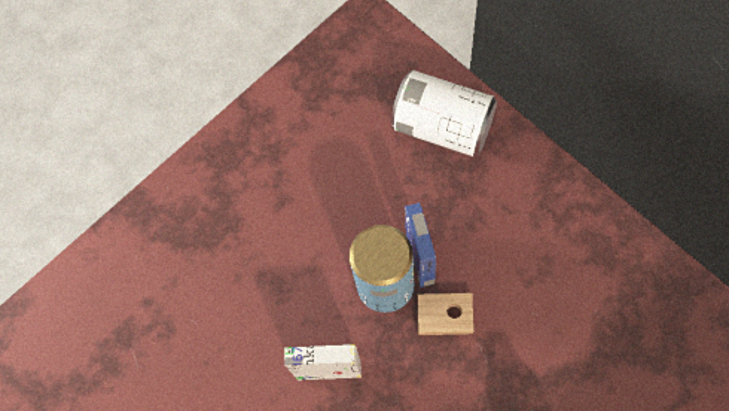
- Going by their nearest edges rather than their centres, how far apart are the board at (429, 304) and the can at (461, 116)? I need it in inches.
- 6.5 inches
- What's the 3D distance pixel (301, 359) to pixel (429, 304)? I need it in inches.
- 6.8 inches
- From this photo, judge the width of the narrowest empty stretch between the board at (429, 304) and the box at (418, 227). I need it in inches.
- 0.5 inches
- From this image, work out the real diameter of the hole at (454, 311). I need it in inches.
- 0.7 inches
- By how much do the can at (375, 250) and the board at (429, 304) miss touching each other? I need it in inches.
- 0.3 inches
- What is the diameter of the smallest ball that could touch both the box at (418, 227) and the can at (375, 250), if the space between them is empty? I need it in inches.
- 0.2 inches
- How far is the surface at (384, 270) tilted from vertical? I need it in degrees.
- 90°
